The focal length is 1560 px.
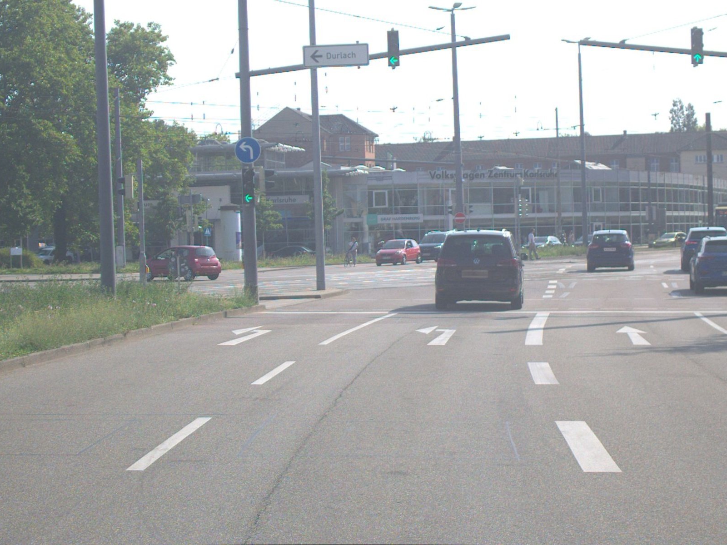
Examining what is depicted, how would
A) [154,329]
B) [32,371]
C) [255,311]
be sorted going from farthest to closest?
[255,311]
[154,329]
[32,371]

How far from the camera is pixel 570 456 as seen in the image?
36.3 ft

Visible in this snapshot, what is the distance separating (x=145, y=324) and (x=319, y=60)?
43.7 feet

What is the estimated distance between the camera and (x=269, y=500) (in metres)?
9.21

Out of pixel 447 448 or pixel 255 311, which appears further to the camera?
pixel 255 311

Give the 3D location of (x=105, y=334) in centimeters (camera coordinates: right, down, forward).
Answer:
(-357, 85, 2144)

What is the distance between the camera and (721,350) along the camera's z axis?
21.2 m

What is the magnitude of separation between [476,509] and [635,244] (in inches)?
2029

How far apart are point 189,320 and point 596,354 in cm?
835

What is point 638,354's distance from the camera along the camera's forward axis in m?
20.5

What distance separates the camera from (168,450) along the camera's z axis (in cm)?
1127

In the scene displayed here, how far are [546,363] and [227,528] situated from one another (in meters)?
11.2

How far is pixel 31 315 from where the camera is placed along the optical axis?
2395 centimetres

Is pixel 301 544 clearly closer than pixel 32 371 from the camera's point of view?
Yes

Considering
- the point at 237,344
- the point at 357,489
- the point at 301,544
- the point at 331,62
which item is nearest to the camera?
the point at 301,544

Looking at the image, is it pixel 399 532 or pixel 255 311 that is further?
pixel 255 311

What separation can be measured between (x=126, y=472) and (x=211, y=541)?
7.57 ft

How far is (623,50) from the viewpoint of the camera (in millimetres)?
35979

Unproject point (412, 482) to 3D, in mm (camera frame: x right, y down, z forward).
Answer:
(310, 1327, 9937)

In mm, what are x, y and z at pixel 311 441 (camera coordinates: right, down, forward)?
(-391, 1273, 11834)

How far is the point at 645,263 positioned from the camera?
5953 cm

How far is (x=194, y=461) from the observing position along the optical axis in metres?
10.8

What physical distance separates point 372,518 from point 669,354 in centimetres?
1245
